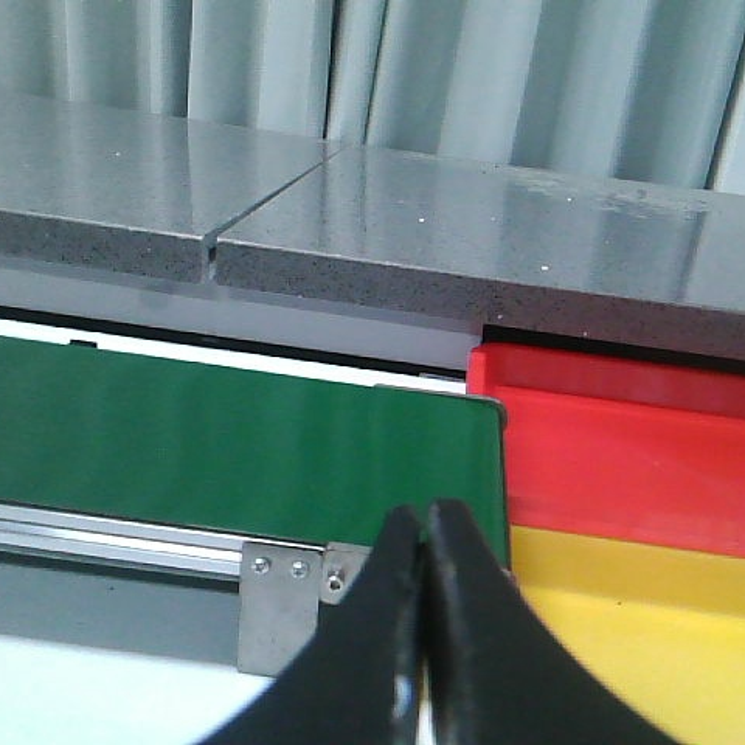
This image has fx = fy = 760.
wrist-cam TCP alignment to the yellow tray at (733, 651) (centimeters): 14.7 right, 19.7 down
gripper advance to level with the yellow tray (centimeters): 20.5
